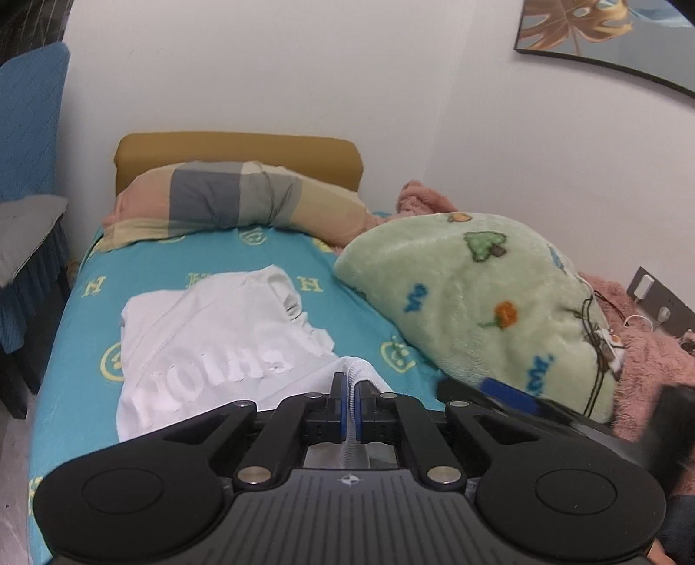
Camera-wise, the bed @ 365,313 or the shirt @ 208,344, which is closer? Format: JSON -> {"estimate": "shirt"}
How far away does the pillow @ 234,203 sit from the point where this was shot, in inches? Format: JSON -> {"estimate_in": 26.3}
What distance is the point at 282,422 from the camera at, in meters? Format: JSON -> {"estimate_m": 0.084}
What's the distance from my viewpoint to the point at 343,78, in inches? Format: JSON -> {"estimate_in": 37.9}
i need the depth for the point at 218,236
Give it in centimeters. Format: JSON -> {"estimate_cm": 66.2}
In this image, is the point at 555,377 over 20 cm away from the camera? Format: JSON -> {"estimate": true}
